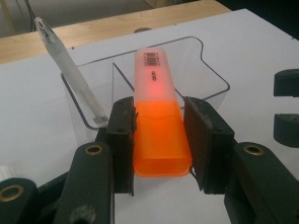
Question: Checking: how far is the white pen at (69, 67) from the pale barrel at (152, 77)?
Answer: approximately 69mm

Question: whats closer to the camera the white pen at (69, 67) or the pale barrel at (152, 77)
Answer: the pale barrel

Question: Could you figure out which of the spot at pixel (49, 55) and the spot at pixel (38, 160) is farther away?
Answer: the spot at pixel (49, 55)

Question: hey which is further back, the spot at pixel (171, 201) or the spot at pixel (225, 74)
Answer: the spot at pixel (225, 74)

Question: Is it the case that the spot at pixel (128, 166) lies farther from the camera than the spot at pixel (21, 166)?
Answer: no

